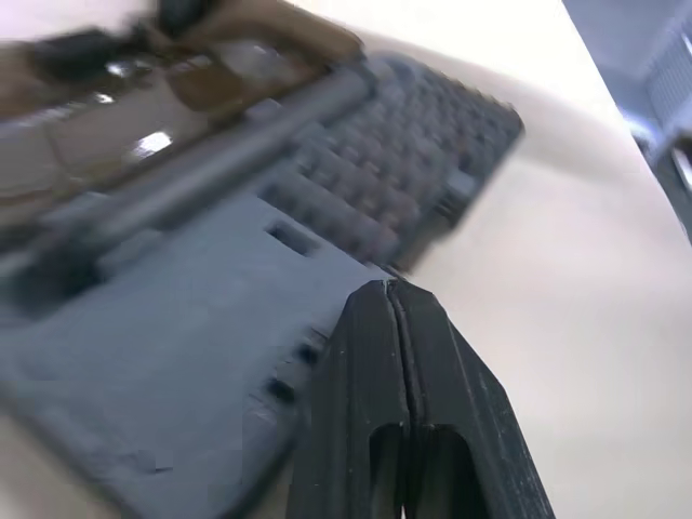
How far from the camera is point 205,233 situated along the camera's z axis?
0.11 m

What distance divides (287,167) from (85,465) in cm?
9.7

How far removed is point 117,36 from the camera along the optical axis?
0.18 meters

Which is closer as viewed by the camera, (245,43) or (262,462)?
(262,462)

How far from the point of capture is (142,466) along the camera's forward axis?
7.2cm

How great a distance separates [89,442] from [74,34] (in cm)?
17.2

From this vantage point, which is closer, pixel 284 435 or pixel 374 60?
pixel 284 435

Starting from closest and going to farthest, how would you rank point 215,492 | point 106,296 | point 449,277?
point 215,492
point 106,296
point 449,277

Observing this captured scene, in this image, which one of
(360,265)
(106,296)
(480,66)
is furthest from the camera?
(480,66)

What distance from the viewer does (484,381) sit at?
64 mm

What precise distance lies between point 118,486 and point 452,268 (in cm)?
11.3

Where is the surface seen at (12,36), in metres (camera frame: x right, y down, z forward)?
(-0.148, -0.101, 0.184)

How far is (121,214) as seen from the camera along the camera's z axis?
0.11 meters

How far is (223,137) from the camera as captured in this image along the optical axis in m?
0.14

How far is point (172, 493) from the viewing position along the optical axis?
2.76 inches

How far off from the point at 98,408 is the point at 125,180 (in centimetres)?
7.0

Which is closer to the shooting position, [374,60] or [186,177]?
[186,177]

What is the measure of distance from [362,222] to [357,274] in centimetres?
2.2

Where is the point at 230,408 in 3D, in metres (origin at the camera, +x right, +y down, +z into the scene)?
(-0.022, 0.028, 0.080)

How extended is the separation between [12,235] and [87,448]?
0.188 feet

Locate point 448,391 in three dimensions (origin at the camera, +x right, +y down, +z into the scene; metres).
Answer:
(0.014, 0.018, 0.060)

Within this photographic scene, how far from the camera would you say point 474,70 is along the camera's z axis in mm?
273

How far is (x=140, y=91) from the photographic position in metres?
0.16
